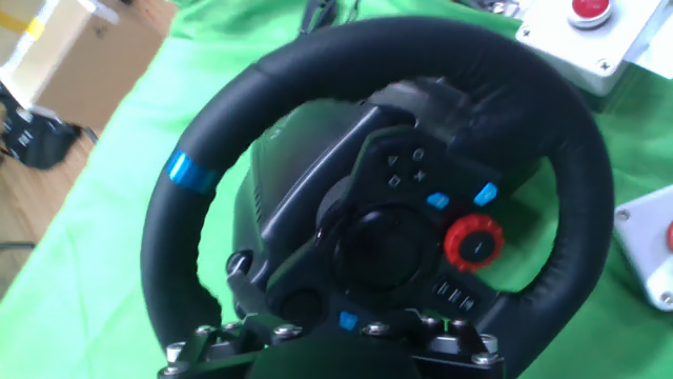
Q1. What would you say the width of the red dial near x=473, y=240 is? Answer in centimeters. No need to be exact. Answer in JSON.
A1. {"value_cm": 4}

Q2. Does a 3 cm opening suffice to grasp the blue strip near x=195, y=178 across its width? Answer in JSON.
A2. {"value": true}

